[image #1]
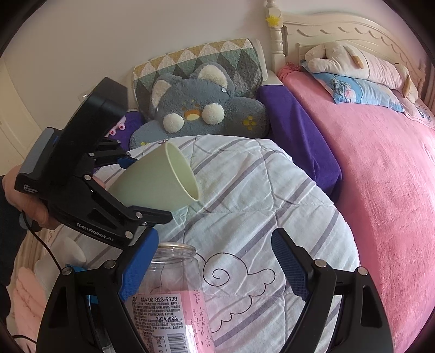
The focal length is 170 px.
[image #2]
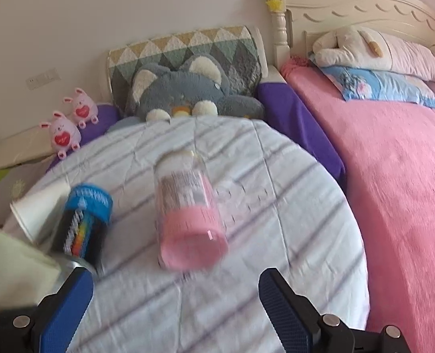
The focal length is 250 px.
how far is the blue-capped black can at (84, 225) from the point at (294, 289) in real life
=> 9.2 inches
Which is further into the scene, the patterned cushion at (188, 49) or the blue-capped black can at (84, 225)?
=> the patterned cushion
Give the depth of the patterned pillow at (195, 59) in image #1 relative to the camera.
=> 25.7 inches
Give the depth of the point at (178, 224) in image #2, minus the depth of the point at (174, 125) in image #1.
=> -18.4 inches
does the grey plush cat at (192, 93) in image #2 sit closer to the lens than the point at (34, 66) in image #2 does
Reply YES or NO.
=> YES
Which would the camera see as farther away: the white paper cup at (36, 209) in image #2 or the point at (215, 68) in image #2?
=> the point at (215, 68) in image #2
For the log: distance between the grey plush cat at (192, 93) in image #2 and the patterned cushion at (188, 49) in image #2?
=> 9.7 inches
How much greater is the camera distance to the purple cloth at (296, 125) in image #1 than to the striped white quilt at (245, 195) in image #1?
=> 10.1 inches
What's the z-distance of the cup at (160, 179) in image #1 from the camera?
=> 6.3 inches
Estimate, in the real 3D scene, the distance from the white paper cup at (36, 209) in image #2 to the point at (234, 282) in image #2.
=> 10.8 inches
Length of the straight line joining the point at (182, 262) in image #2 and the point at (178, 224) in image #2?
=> 1.7 inches
